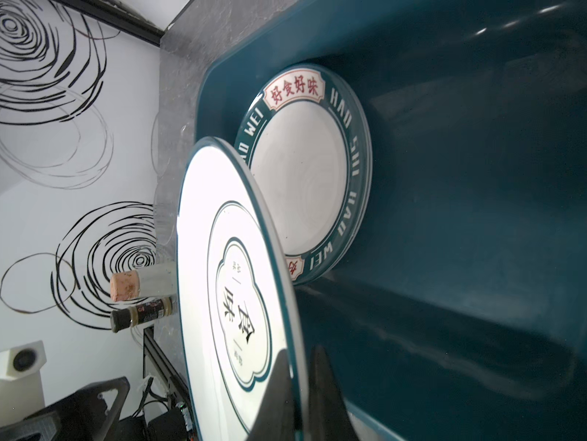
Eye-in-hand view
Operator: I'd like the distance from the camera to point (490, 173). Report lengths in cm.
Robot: around 15.1 centimeters
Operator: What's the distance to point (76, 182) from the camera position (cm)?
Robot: around 58.2 centimeters
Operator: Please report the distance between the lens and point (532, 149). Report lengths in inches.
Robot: around 5.4 inches
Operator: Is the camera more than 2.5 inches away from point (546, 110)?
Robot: yes
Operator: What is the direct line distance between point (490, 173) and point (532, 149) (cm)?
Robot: around 2.2 centimeters
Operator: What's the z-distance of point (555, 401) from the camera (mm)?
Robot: around 123 millimeters
